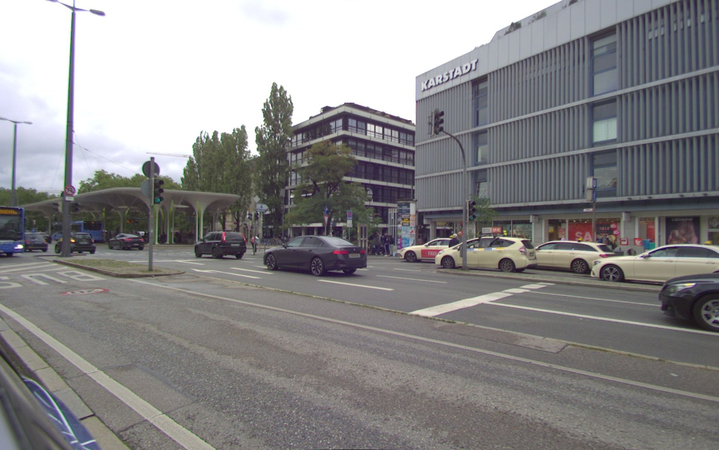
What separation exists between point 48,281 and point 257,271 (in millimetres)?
6287

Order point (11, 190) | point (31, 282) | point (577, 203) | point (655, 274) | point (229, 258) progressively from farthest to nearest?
point (11, 190)
point (577, 203)
point (229, 258)
point (655, 274)
point (31, 282)

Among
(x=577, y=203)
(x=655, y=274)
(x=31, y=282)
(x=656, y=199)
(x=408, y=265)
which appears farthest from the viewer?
(x=577, y=203)

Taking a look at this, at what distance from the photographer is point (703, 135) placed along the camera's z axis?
80.3 ft

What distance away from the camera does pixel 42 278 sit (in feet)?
37.8

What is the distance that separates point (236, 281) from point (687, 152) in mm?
31052

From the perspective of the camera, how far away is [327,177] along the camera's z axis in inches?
1154

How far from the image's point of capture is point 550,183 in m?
33.0

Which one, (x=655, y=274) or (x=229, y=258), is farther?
(x=229, y=258)

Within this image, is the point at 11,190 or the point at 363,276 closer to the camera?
the point at 363,276

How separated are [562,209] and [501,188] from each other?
19.1 ft

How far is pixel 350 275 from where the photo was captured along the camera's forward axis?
44.0ft

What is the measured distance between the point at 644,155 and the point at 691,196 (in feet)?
13.3

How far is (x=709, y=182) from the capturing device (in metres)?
24.8

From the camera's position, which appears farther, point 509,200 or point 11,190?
point 11,190

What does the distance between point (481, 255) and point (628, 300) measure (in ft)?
27.1

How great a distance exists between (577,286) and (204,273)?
11649 mm

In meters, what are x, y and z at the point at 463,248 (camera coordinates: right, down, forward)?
(4.74, 1.06, 16.23)

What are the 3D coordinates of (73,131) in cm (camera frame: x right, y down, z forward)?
(-1725, -551, 2302)

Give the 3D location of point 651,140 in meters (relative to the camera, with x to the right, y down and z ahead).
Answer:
(21.80, -5.90, 27.36)

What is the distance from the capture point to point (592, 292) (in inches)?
395

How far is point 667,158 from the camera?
26.6 metres

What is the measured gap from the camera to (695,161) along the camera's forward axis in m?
25.4
